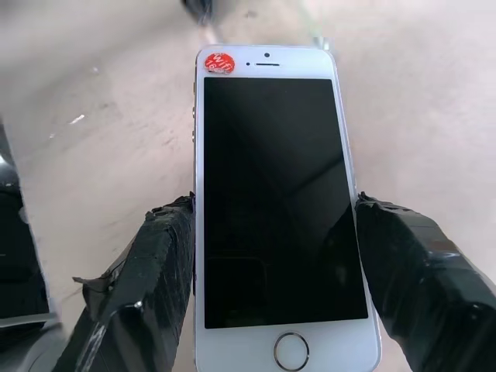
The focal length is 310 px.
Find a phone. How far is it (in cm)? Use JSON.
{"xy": [274, 194], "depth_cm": 9.8}
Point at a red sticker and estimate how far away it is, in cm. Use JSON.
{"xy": [219, 62], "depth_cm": 11.4}
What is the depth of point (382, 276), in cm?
7.8
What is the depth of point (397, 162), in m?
0.16
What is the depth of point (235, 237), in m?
0.09
